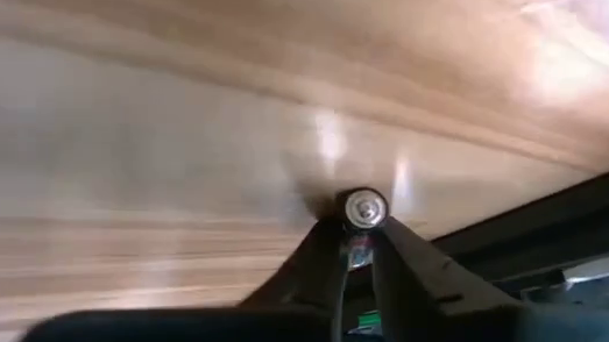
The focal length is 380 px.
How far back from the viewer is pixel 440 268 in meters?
0.071

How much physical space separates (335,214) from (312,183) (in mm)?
19

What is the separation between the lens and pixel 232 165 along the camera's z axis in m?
0.074

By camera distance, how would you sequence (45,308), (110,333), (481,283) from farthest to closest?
1. (45,308)
2. (481,283)
3. (110,333)

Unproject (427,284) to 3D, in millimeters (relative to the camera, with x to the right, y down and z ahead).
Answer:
(21, 20, 65)

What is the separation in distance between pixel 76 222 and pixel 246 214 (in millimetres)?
38

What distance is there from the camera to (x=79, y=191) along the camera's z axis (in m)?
0.074

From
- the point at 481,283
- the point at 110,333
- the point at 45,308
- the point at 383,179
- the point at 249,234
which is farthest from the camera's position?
the point at 45,308

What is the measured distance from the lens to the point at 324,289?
0.065 meters

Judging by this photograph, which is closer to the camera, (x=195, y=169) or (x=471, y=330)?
(x=471, y=330)

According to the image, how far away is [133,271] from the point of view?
0.423 feet

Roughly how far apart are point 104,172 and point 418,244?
65 millimetres

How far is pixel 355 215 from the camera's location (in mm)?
96

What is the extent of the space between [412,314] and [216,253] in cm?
7.3

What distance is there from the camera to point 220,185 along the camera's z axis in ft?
0.266

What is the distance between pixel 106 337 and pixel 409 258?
0.056 meters

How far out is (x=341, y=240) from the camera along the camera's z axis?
0.292 ft

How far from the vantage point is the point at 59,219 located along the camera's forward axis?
0.084 metres

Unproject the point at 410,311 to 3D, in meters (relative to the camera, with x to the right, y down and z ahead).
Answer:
(0.020, 0.026, 0.070)

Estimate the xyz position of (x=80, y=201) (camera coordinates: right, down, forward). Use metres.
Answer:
(-0.045, 0.006, 0.079)

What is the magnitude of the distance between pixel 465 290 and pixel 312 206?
46 mm

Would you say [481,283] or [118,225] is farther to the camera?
[118,225]
